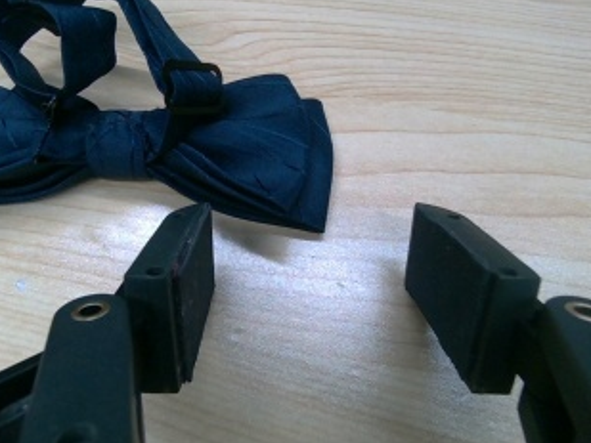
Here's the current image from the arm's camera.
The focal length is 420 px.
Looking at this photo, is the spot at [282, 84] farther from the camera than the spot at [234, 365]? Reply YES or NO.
YES.
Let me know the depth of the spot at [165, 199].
Around 4.7 inches.
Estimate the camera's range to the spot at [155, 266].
Around 2.7 inches.
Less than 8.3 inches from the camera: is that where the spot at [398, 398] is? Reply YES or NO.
YES.
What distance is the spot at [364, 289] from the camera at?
Around 4.4 inches.
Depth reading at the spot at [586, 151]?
Around 5.4 inches.
